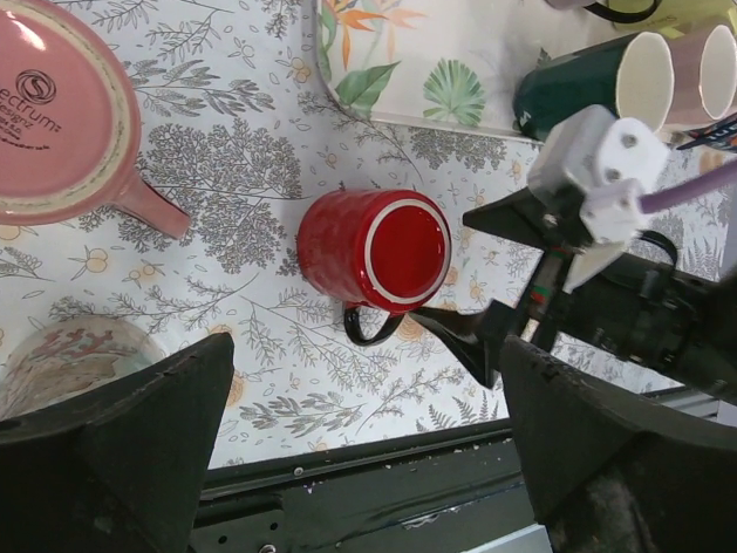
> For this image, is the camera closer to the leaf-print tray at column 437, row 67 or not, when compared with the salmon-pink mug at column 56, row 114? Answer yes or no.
no
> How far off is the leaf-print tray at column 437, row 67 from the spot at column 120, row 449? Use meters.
0.394 meters
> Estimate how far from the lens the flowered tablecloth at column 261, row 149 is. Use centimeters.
33.0 centimeters
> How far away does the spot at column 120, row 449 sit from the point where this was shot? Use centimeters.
8.1 centimeters
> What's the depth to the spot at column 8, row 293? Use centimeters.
26.2 centimeters
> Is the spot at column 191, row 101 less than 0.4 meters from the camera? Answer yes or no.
yes
